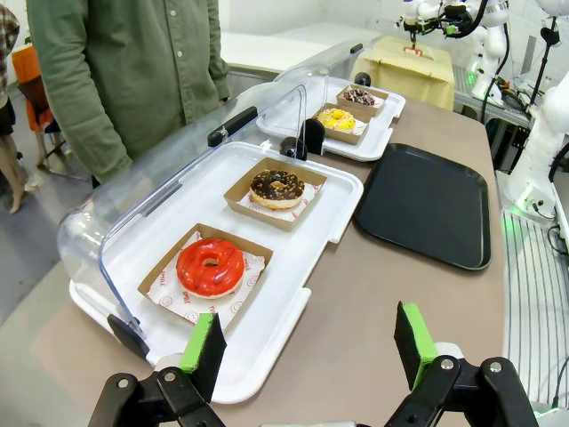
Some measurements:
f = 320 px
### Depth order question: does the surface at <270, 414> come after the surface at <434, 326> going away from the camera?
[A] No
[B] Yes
A

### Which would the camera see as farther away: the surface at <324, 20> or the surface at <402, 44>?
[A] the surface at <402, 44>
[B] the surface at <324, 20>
B

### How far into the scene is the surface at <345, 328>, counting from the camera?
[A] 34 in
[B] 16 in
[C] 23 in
B

